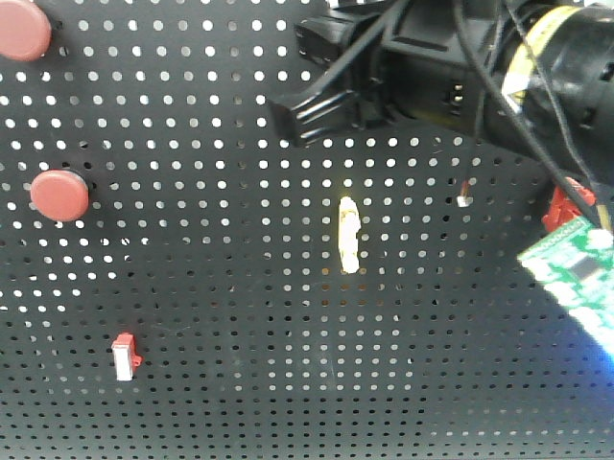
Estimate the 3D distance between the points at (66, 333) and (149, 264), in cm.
10.8
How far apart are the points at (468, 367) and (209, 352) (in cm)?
23.9
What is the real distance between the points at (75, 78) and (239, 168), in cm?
12.5
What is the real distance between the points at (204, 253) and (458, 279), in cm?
21.1
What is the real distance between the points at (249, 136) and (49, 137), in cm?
14.2
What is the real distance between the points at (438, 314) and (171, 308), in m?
0.231
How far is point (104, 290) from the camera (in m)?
0.394
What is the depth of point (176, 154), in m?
0.342
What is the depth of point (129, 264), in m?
0.384
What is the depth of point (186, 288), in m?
0.394
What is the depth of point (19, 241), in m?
0.370
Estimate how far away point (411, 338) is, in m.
0.422
